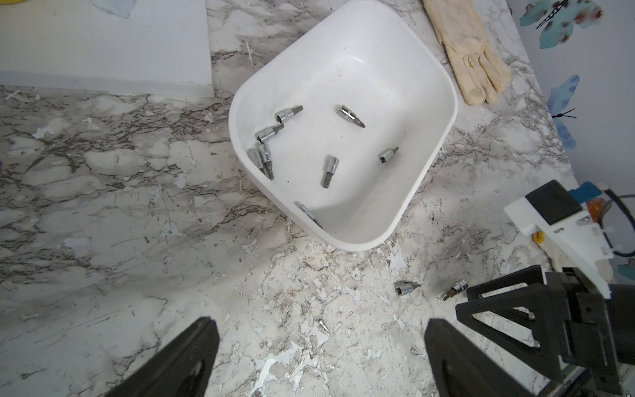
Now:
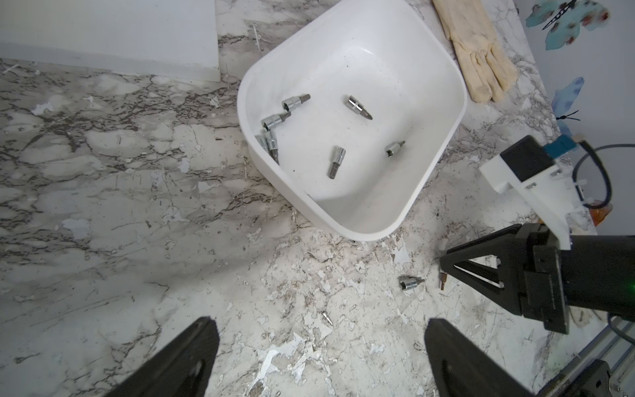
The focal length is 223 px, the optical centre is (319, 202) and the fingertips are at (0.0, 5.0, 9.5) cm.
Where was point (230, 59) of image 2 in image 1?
[224, 74]
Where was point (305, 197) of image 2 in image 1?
[296, 210]
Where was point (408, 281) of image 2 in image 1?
[404, 286]
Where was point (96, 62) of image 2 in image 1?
[93, 85]
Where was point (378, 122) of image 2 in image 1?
[371, 130]
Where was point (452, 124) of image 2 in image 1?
[444, 130]
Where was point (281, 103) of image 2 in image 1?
[274, 116]
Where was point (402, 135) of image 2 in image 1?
[395, 141]
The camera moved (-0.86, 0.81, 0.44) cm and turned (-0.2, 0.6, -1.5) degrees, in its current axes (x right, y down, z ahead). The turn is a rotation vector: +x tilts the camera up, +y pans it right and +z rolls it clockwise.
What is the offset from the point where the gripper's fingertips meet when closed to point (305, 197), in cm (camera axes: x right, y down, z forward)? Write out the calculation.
Match in image 1: (296, 210)
Lens distortion: small
Corrected for the turn = (296, 210) rotated by (0.2, -0.6, 1.5) degrees = (293, 209)
Disparity in x = 293 − 305 = -12 px
Pixels from centre = 293 − 319 = -26 px
Depth = (focal length × move right − pixels from centre × move ahead) / disparity = (223 × (-0.86) − (-26) × 0.44) / (-12) = (-191.78 − (-11.44)) / (-12) = -180.34 / (-12) = 15.0 cm
Right of the camera = (x − centre x) × depth / focal length = (305 − 319) × 15.0 / 223 = -0.9 cm
Down from the camera = (y − centre y) × depth / focal length = (197 − 202) × 15.0 / 223 = -0.3 cm
From the fingertips = (right, down, depth) − fingertips = (-0.9, -0.3, 15.0) − (0.0, 5.0, 9.5) = (-0.9, -5.3, 5.5) cm
Is that point where the fingertips would close? no
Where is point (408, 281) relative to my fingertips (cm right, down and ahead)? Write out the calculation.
Match in image 1: (404, 286)
Lens distortion: small, but non-square pixels can throw off triangulation
Estimated depth ≈ 24.7 cm
Right of the camera ≈ 9.8 cm
Down from the camera ≈ 8.2 cm
From the fingertips = (right, down, depth) − fingertips = (9.8, 8.2, 24.7) − (0.0, 5.0, 9.5) = (9.8, 3.2, 15.2) cm
Is that point where the fingertips would close? no
